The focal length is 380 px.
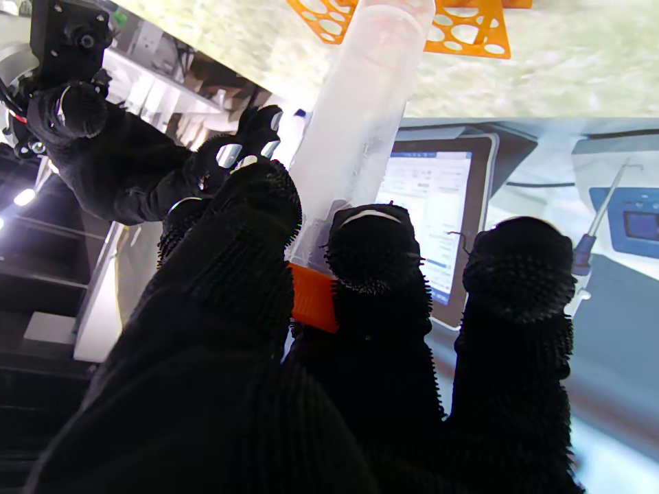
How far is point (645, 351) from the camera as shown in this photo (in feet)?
1.55

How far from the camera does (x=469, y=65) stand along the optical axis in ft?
1.54

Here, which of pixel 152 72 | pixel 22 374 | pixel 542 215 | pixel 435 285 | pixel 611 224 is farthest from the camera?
pixel 22 374

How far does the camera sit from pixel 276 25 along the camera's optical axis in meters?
0.55

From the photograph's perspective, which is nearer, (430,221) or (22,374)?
(430,221)

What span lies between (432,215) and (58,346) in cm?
417.6

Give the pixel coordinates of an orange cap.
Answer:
(314,298)

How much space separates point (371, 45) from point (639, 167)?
603mm

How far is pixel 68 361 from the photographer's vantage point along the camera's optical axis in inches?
133.35

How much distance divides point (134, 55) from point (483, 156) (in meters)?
1.25

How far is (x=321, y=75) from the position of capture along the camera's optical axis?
683mm

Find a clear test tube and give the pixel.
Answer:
[364,103]

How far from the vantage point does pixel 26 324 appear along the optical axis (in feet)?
12.49

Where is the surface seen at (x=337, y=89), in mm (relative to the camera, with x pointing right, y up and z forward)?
(2, 53, 128)

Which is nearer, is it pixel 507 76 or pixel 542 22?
pixel 542 22

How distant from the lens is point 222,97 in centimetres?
148.2

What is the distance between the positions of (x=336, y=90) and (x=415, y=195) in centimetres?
75.9

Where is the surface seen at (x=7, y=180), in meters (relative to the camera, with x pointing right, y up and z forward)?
(-4.033, 0.838, 4.442)

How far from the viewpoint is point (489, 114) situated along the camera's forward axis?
0.59m
